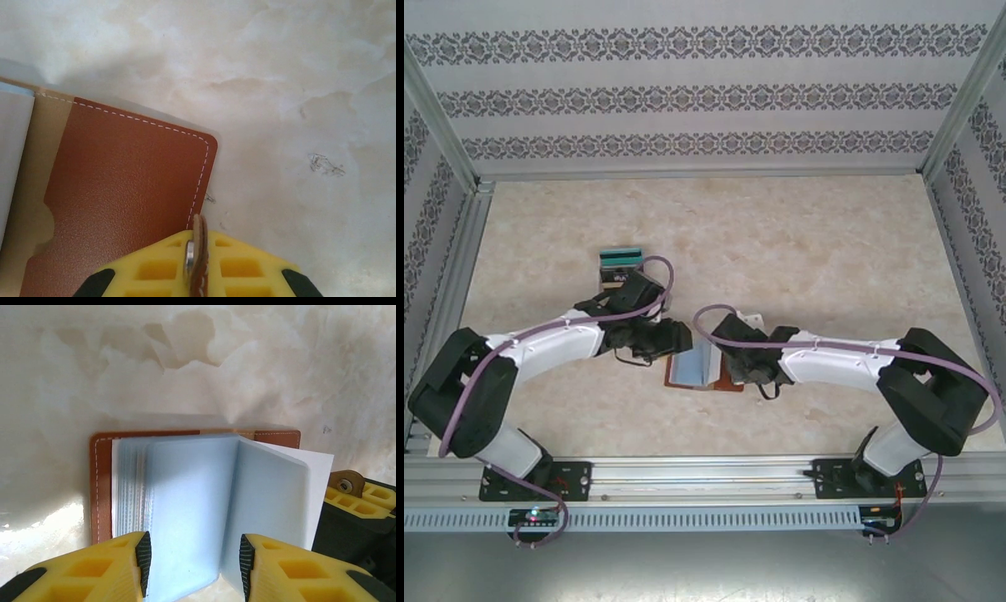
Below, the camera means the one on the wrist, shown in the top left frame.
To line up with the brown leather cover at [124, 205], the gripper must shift left.
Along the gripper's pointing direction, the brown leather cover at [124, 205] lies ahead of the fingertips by 1.2 centimetres.
